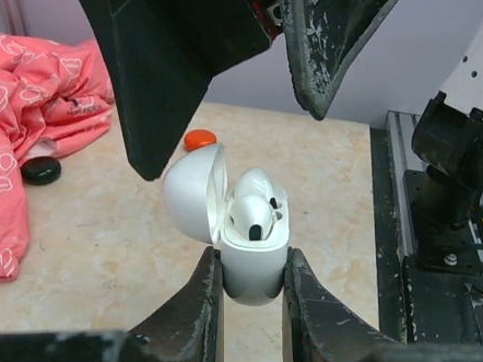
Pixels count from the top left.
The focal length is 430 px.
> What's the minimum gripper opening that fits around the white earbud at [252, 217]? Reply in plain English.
The span of the white earbud at [252, 217] from edge to edge is 0.6 inches.
